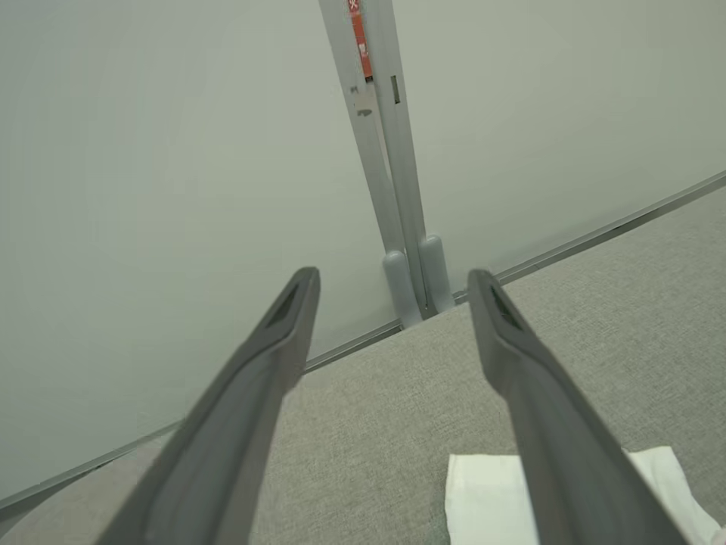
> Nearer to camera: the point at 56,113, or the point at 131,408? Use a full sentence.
Depth-wise, of the point at 56,113 and the point at 131,408, the nearer is the point at 56,113.
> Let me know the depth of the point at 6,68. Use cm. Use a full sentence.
The point at 6,68 sits 34.0 cm from the camera.
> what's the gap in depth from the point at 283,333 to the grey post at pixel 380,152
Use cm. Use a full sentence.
The depth of the grey post at pixel 380,152 exceeds that of the point at 283,333 by 42.3 cm.
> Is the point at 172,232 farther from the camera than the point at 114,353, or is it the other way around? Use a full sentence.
Between the point at 172,232 and the point at 114,353, the one lying at greater depth is the point at 114,353.
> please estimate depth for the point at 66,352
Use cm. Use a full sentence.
The distance between the lens and the point at 66,352 is 53.4 cm.
